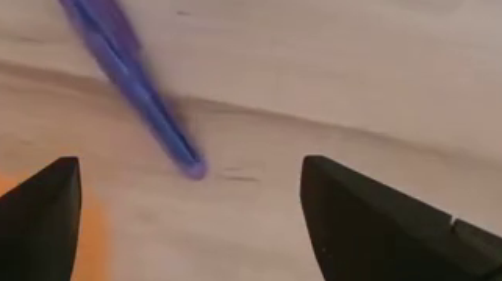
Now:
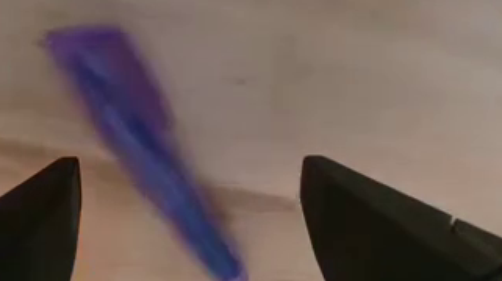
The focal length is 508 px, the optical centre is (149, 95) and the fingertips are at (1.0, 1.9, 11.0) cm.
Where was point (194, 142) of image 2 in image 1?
[160, 60]
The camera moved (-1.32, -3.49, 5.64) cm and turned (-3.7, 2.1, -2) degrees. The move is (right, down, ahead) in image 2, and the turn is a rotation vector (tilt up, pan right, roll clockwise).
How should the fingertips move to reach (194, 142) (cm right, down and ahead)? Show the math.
Match in image 1: (160, 60)
Lens distortion: small
Without the rotation = (160, 60) rotated by (3.7, -2.1, 2) degrees = (143, 27)
Parallax in y = 27 − 142 = -115 px
Pixels from centre = 27 − 95 = -68 px
Depth = (focal length × move down − pixels from centre × move ahead) ÷ parallax = (508 × (-3.49) − (-68) × 5.64) ÷ (-115) = (-1772.92 − (-383.52)) ÷ (-115) = -1389.4 ÷ (-115) = 12.1 cm
Right of the camera = (x − centre x) × depth ÷ focal length = (194 − 149) × 12.1 ÷ 508 = 1.1 cm
Down from the camera = (y − centre y) × depth ÷ focal length = (142 − 95) × 12.1 ÷ 508 = 1.1 cm
From the fingertips = (right, down, depth) − fingertips = (1.1, 1.1, 12.1) − (1.0, 1.9, 11.0) = (0.1, -0.8, 1.1) cm
Between the fingers? maybe
